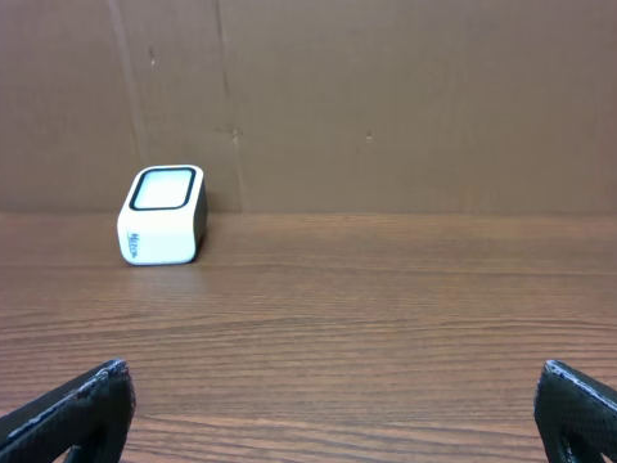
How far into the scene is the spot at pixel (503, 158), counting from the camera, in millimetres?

roughly 579 millimetres

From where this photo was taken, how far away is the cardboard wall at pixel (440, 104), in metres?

roughly 0.558 metres

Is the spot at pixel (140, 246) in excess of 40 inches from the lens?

no

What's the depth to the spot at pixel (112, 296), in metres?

roughly 0.463 metres

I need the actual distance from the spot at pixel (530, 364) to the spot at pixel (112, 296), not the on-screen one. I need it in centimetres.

roughly 41.8 centimetres

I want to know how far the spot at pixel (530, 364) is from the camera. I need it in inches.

roughly 13.2 inches

